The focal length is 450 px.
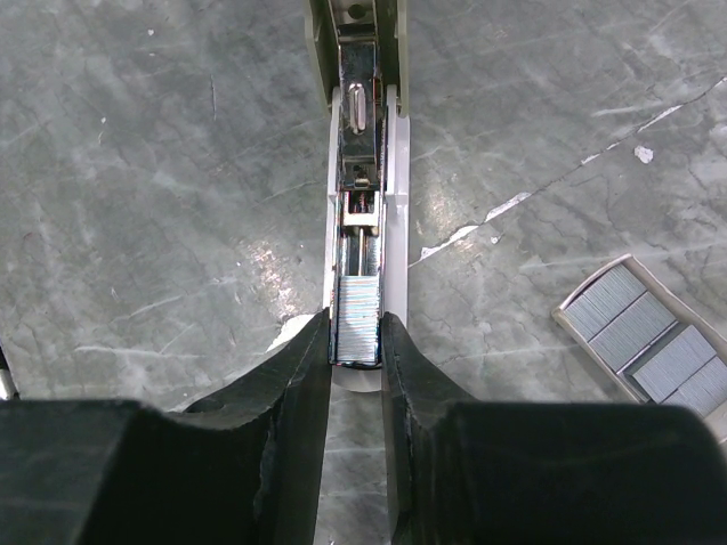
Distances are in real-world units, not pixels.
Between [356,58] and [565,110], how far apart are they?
8.2 centimetres

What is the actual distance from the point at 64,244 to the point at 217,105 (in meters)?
0.09

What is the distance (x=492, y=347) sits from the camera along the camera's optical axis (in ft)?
0.51

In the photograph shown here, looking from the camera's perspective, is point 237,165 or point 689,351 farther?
point 237,165

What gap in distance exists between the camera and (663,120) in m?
0.16

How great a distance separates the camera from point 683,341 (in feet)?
0.45

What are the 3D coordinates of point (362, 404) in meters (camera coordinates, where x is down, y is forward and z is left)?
(0.047, 0.160, 0.000)

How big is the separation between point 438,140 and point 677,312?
0.10m

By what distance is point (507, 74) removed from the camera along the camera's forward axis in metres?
0.17

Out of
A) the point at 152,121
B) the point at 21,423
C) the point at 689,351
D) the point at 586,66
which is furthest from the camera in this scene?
the point at 152,121

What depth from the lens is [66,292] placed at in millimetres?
186

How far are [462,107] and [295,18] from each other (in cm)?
8.2

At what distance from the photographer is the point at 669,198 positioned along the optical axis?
0.15 m

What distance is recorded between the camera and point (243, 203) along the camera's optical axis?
0.588 feet

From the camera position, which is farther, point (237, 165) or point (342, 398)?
point (237, 165)

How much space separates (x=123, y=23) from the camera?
0.20 m

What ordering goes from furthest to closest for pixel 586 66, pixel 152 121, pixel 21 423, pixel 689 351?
1. pixel 152 121
2. pixel 586 66
3. pixel 689 351
4. pixel 21 423

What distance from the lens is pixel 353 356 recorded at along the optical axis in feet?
0.45

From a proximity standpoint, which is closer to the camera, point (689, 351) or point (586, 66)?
point (689, 351)

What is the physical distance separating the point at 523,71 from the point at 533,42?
12 millimetres

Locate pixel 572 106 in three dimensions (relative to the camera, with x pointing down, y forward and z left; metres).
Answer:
(-0.062, 0.164, -0.077)

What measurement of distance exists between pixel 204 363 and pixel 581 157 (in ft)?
0.52

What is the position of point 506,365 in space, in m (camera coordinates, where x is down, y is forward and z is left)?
(0.032, 0.154, -0.049)
